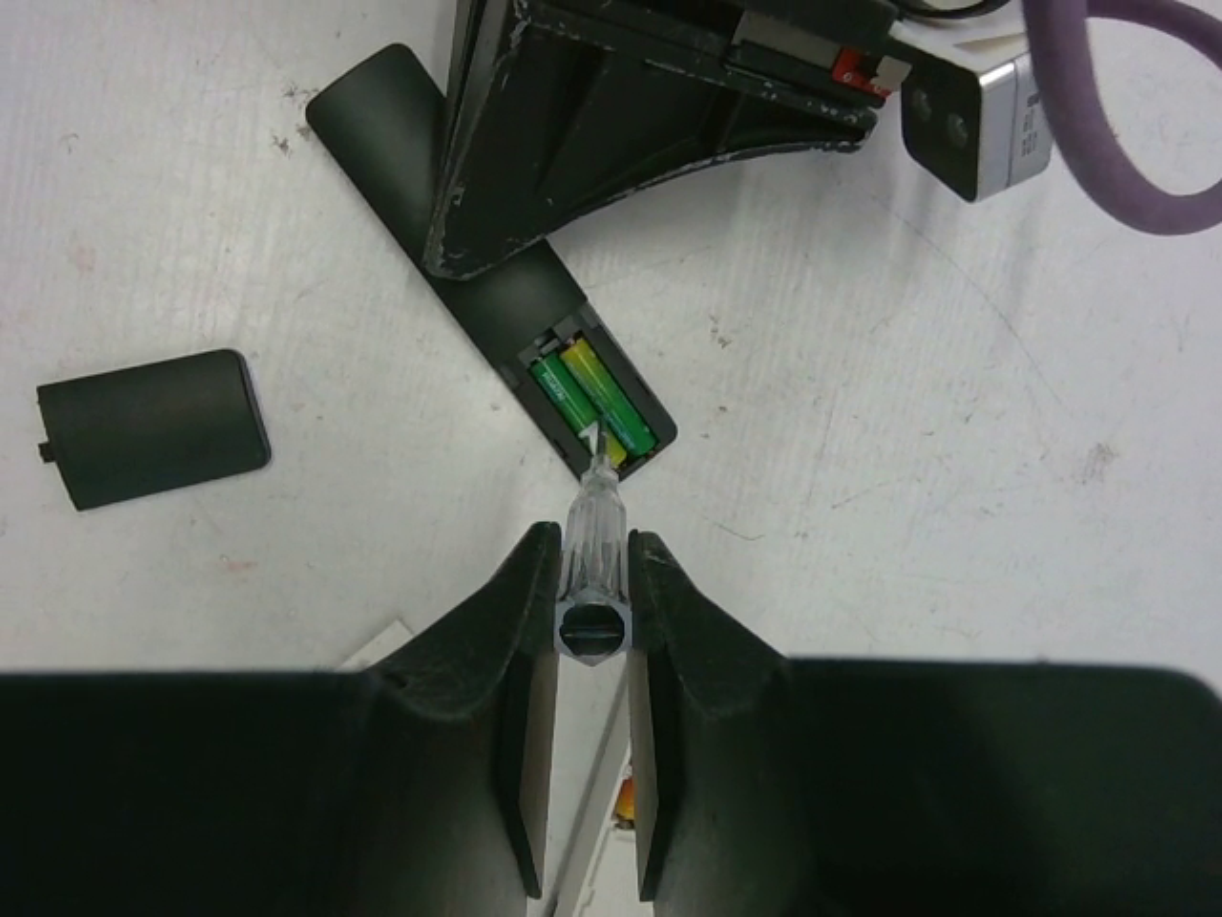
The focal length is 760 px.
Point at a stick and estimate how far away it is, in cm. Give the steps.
Location: (594, 512)
Opposite edges: (562, 545), (627, 545)
Size in the image = 627 - 562 = 65 px
Physical size ≈ 1.2 cm
Depth = focal length × physical size / size in the image = 760 × 1.2 / 65 = 14.0 cm
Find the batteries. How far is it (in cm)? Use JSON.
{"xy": [592, 398], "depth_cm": 24.4}
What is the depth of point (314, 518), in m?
0.239
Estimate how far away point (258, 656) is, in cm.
24.0
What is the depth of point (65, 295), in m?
0.217
